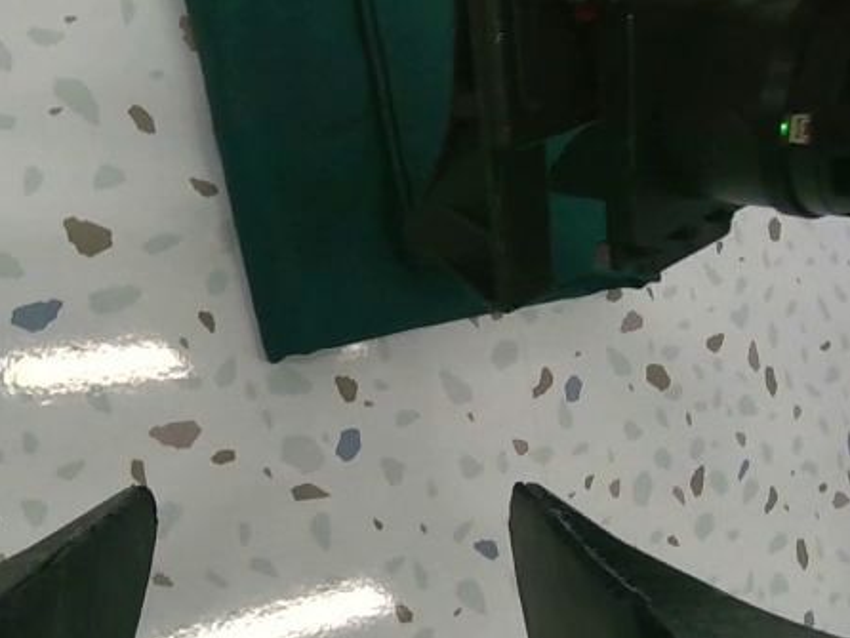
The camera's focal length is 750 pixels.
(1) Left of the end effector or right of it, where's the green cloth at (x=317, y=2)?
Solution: left
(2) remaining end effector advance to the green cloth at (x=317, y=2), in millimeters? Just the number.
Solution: 276
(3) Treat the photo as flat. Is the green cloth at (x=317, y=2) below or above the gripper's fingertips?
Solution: above
